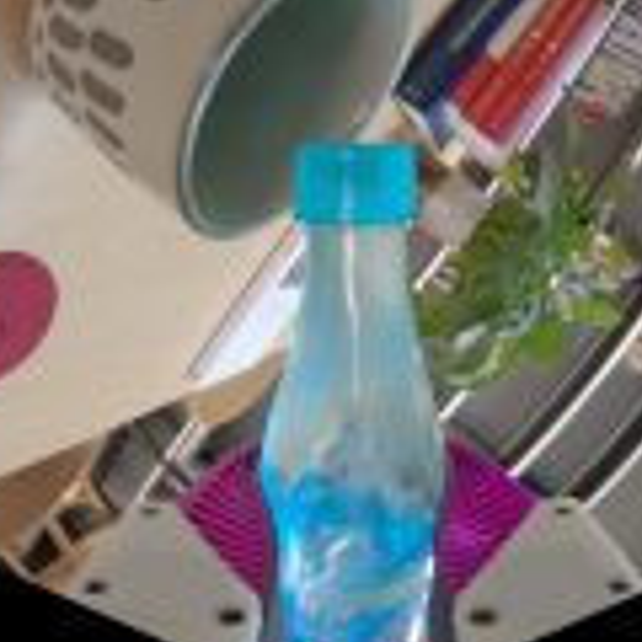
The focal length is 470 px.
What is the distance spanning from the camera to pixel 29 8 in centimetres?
10.1

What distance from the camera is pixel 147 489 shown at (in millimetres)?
2419

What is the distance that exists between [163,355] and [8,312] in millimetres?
221

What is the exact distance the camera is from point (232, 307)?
0.470m

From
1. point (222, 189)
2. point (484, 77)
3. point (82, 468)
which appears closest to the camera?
point (222, 189)

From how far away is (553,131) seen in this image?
1.736m

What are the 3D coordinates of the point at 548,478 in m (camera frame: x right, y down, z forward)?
(1.098, 0.825, 2.034)

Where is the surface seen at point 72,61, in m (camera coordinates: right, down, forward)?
(-0.066, -0.063, 0.094)

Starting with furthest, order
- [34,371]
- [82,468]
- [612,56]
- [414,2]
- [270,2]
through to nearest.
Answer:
[612,56] > [82,468] > [34,371] > [414,2] > [270,2]

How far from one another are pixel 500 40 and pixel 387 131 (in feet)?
0.524

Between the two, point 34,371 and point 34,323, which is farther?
point 34,371

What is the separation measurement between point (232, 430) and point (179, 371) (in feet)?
7.072

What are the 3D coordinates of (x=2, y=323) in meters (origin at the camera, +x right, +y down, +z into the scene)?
(-0.160, 0.008, 0.194)

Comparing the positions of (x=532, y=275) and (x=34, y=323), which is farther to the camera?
(x=532, y=275)

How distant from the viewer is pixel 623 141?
1.686 metres

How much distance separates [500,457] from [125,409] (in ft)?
6.691

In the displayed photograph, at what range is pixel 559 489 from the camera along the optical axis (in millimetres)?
2028

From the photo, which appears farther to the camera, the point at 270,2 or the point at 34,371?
the point at 34,371

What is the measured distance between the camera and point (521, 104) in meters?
0.363

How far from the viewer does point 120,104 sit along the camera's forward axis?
0.091 metres

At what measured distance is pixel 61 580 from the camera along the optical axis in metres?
1.223

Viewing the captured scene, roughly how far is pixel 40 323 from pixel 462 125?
0.391m

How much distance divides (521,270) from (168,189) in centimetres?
49.9
